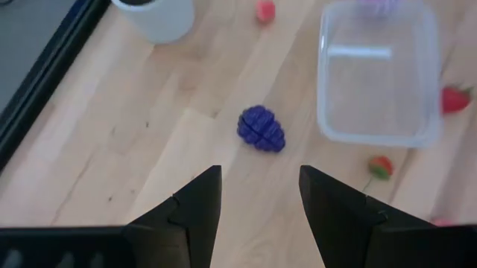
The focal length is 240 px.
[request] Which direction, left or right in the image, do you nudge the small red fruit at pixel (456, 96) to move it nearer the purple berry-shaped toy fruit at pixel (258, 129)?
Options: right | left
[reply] left
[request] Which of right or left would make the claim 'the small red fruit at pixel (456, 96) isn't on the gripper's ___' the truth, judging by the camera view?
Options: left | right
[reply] left
